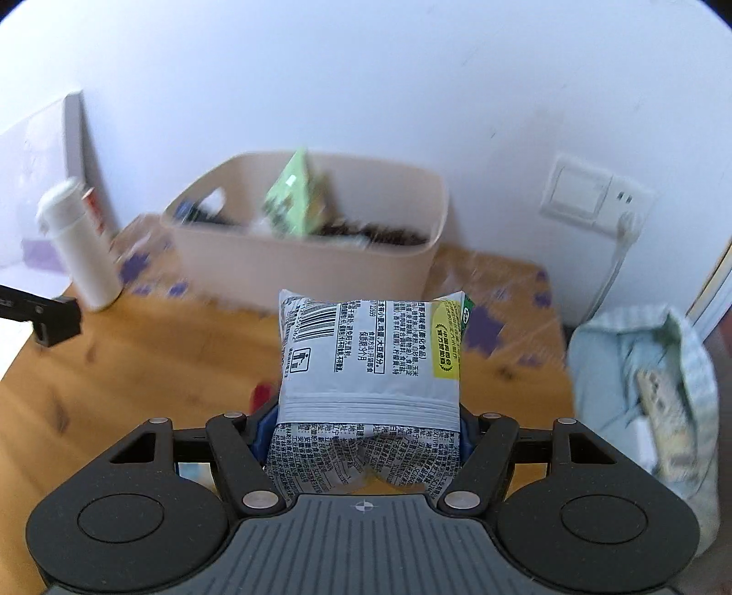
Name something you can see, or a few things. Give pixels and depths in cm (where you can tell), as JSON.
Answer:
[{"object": "white switch plate", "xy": [578, 192], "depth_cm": 36.7}, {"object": "snack packet", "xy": [371, 356]}, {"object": "plain white wall", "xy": [367, 92], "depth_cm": 36.2}]

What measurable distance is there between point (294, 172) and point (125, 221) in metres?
0.449

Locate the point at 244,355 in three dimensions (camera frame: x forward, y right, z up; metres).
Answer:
(0.330, -0.118, -0.041)

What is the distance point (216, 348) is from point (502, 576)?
34.5 centimetres

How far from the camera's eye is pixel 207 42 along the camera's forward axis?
1.069 feet

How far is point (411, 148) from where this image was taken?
40.2cm

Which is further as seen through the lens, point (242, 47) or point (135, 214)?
point (135, 214)

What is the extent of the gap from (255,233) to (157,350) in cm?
17.7

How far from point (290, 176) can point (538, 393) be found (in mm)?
379

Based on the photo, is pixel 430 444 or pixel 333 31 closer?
pixel 430 444

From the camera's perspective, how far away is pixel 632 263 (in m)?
0.394

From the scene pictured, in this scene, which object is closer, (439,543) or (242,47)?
(439,543)

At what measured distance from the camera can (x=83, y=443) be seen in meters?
0.240

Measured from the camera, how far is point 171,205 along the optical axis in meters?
0.317

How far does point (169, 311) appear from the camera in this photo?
36.6 cm

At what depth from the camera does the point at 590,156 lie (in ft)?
1.075

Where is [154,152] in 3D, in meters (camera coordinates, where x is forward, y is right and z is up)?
(0.457, -0.355, 0.281)

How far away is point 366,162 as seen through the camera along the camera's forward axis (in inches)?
16.27
